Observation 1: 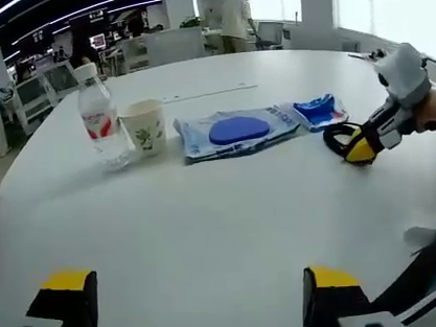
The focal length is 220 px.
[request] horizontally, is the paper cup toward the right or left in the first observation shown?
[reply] Left.
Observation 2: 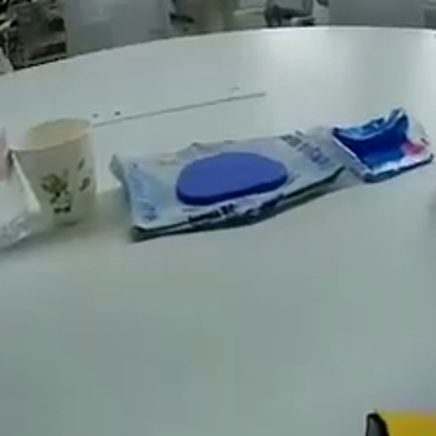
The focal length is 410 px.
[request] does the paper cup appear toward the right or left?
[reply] Left.
